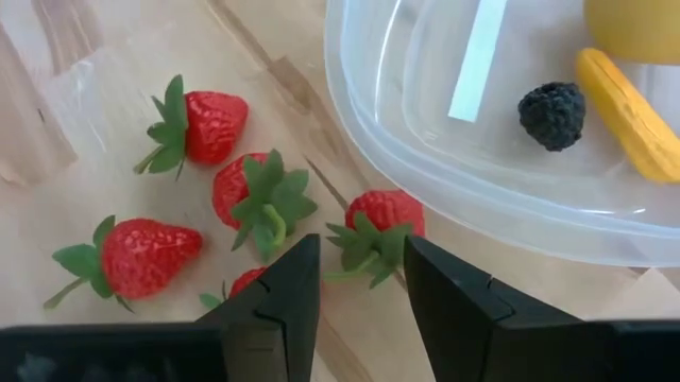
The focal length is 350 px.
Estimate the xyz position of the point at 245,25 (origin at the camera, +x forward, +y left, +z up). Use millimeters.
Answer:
(177, 48, 85)

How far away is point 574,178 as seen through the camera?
14.8 cm

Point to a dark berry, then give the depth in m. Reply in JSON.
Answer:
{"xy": [553, 115], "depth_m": 0.135}

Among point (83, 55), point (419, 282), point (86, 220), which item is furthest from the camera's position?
point (83, 55)

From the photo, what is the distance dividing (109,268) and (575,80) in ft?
0.69

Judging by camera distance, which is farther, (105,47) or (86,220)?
(105,47)

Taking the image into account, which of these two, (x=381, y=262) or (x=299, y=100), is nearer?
(x=381, y=262)

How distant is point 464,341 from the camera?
2.72 inches

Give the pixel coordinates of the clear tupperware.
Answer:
(426,159)

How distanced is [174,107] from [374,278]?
0.348 ft

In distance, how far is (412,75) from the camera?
164 millimetres

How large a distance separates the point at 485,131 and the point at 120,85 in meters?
0.18

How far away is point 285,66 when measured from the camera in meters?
0.17

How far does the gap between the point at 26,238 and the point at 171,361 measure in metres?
0.18

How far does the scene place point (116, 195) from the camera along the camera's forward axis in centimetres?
16.0

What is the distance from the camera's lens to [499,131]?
0.15m

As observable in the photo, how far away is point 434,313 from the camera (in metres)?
0.08

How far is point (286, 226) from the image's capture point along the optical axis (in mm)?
137

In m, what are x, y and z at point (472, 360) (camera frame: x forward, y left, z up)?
(0.067, -0.026, -0.033)
